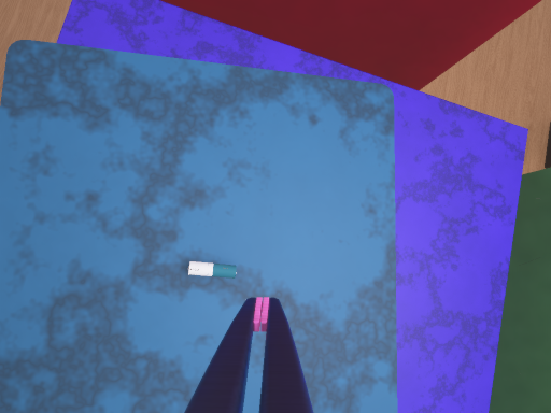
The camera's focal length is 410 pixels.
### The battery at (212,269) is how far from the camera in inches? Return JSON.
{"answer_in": 17.4}

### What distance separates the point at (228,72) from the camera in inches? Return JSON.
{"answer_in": 19.2}

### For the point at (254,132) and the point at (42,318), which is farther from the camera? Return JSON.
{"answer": "point at (254,132)"}

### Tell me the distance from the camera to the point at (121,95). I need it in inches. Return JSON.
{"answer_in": 18.1}

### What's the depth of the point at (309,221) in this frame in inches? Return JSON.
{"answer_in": 19.1}

